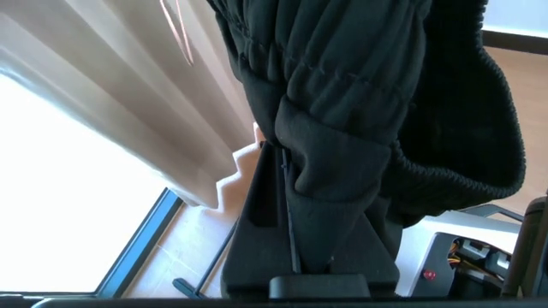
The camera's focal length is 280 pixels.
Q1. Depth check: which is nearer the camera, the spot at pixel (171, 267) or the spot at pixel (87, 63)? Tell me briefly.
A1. The nearer one is the spot at pixel (87, 63).

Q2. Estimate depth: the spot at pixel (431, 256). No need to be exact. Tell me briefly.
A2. Around 828 mm.

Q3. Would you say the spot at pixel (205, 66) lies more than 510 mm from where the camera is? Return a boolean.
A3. True

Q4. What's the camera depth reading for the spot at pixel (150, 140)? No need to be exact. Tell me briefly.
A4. Around 894 mm.

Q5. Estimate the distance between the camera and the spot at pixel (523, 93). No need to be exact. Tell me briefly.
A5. It's roughly 1206 mm from the lens.

